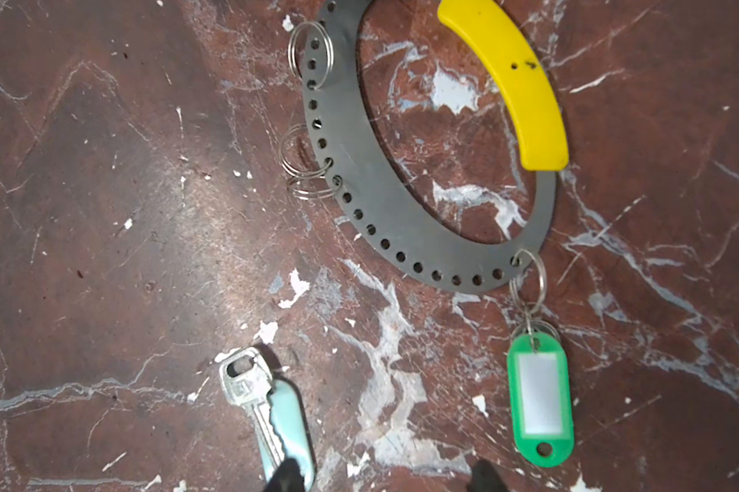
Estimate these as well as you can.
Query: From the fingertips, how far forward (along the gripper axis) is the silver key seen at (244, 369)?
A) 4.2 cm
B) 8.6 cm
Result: B
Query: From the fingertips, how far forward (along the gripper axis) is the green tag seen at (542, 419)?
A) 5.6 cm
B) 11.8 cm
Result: A
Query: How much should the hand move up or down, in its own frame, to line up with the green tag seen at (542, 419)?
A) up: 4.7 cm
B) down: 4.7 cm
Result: B
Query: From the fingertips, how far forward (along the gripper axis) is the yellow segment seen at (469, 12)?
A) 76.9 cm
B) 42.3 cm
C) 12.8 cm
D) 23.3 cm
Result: C
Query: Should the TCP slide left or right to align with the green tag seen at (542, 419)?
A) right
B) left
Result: A
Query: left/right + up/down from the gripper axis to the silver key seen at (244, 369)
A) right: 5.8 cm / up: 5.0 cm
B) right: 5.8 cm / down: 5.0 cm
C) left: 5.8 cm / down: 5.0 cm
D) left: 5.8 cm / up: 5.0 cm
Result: C
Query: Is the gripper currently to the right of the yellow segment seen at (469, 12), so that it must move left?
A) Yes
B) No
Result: B
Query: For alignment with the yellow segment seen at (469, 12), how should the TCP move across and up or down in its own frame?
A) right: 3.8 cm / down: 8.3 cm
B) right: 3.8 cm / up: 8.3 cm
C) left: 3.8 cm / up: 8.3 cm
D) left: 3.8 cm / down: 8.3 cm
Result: B
